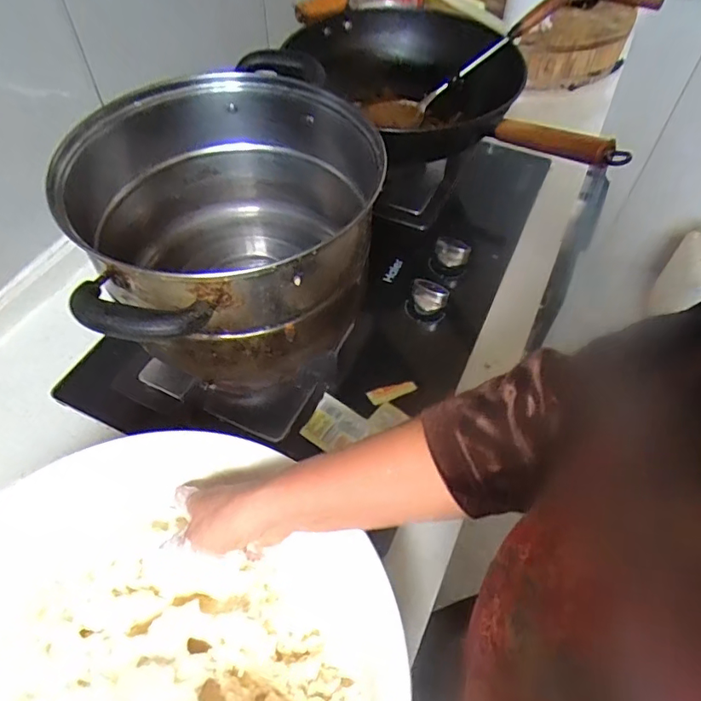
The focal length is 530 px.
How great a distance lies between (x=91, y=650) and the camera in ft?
1.393

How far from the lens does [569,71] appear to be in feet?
3.471

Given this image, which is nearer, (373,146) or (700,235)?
(373,146)

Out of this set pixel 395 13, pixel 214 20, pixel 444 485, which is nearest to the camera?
pixel 444 485

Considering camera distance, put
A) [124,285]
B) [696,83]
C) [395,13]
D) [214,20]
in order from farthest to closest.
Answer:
1. [696,83]
2. [214,20]
3. [395,13]
4. [124,285]

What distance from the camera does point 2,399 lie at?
0.611 meters

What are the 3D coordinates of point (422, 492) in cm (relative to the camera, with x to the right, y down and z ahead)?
(4.8, 9.5, 35.2)

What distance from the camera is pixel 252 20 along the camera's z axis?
0.953 m

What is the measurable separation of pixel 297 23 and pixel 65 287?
58.7 centimetres

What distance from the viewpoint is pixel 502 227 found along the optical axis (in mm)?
1063

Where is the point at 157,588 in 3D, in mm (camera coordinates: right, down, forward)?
(-172, 213, 471)

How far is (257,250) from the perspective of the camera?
2.135 ft

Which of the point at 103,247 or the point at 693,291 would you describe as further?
the point at 693,291

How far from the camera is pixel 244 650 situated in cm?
42.5

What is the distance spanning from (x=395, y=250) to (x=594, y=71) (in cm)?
66.9

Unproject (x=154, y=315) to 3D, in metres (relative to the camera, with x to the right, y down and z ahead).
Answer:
(-0.133, -0.024, 0.357)

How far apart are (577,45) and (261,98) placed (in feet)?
2.738

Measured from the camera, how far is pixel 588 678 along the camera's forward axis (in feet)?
0.607

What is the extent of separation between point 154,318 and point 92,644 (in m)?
0.279

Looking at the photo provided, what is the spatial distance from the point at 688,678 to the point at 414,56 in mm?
942

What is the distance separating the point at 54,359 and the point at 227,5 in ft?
2.408

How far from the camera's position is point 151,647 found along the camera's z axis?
0.424m

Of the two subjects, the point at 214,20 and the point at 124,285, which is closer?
the point at 124,285
